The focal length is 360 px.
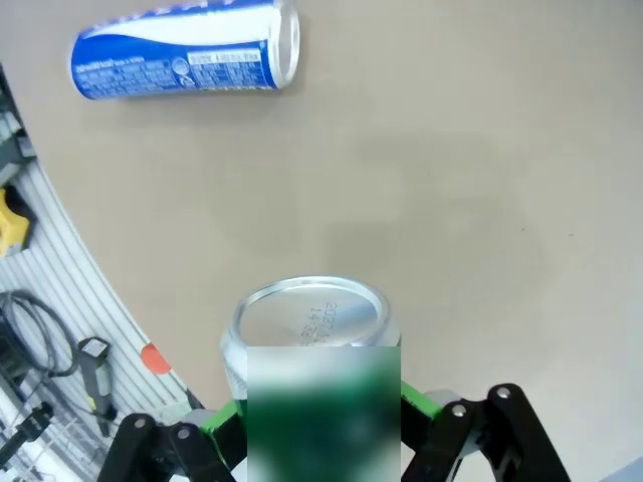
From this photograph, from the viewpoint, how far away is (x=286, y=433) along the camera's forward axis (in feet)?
0.312

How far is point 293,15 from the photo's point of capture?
175mm

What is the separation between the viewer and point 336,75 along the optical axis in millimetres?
195

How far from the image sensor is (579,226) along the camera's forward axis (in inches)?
8.04

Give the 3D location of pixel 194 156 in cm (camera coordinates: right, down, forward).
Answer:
(-8.6, -6.1, 22.3)

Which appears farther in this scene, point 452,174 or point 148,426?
point 452,174

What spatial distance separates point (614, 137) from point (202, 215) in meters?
0.288

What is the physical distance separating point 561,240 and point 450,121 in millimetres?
112

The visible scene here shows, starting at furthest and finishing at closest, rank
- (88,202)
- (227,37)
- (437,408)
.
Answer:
(88,202), (227,37), (437,408)

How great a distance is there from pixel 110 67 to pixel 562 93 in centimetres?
26.8

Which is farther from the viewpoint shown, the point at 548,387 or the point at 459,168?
the point at 548,387

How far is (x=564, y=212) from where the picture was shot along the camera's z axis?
0.203 meters

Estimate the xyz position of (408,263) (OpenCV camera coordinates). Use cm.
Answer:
(5.4, 1.0, 23.1)

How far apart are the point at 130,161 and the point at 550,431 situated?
0.437 metres

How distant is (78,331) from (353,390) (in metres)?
0.577

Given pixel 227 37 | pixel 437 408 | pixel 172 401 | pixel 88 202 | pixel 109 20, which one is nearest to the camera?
pixel 437 408

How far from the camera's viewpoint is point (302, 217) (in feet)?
0.752

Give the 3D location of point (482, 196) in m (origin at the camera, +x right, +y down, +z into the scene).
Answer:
(0.098, -0.032, 0.208)

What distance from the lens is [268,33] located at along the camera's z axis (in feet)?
0.474

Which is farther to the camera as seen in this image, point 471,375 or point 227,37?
point 471,375

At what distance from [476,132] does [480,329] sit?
0.139 m

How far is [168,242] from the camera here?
24.9cm

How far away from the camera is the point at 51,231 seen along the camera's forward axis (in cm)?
42.6
